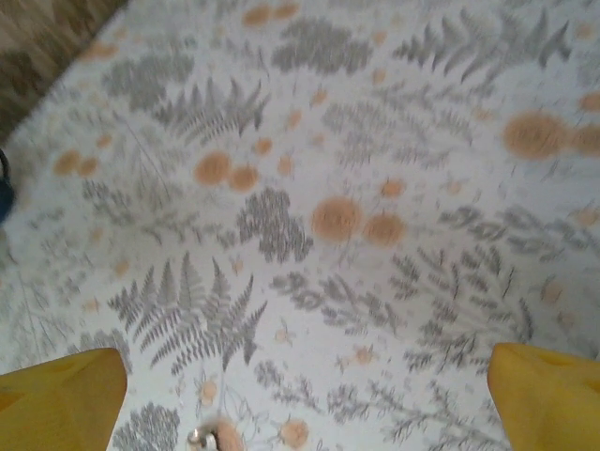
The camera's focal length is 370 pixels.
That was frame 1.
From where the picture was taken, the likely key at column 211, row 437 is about 25.9 centimetres away.
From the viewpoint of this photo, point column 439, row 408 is 22.9 centimetres away.
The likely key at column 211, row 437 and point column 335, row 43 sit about 39.9 centimetres from each other.
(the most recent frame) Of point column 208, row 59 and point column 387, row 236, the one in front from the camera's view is point column 387, row 236.
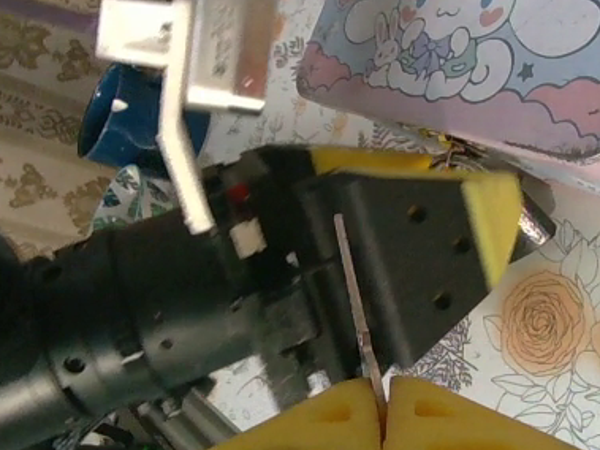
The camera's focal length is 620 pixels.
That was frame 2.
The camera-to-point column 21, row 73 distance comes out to 66.3 centimetres.
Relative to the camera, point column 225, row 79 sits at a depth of 17.6 centimetres.
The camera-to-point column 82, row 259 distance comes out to 19.5 centimetres.
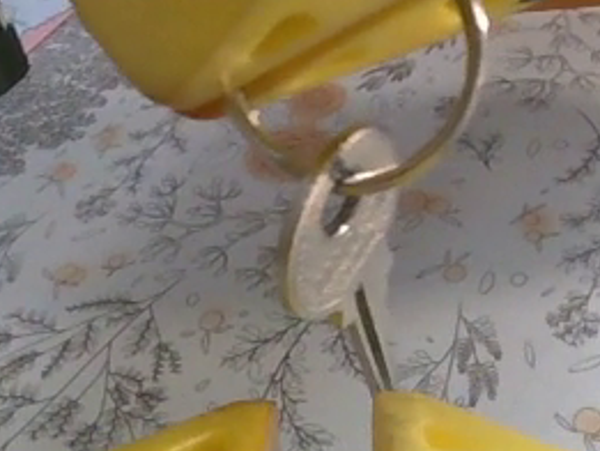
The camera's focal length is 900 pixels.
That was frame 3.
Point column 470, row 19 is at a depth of 6.7 centimetres.
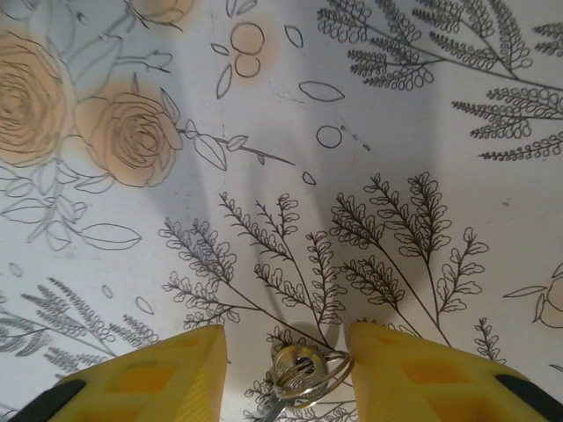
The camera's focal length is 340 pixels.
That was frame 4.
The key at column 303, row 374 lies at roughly 9.6 centimetres from the camera.
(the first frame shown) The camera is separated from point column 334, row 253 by 29.7 centimetres.
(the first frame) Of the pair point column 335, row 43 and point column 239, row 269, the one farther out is point column 335, row 43.
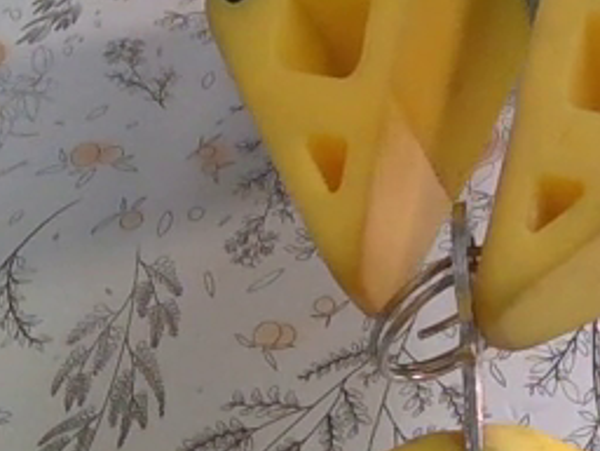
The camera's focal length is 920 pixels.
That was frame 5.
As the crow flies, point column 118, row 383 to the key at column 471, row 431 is 22.1 centimetres.
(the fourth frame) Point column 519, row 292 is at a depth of 8.4 centimetres.
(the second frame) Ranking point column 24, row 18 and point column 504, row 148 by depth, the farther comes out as point column 24, row 18.
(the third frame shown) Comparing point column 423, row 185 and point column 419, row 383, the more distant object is point column 423, row 185.
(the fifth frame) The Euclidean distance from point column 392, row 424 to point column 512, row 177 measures 19.5 centimetres.
